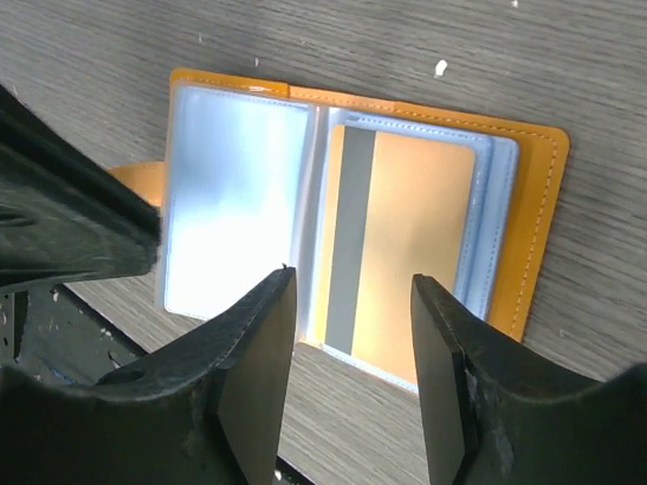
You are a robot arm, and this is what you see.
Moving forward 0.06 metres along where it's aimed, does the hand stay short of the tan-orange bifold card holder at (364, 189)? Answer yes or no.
no

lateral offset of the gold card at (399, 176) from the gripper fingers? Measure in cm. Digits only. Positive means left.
-1.6

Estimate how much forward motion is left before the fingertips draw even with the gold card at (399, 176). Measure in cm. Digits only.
3.9

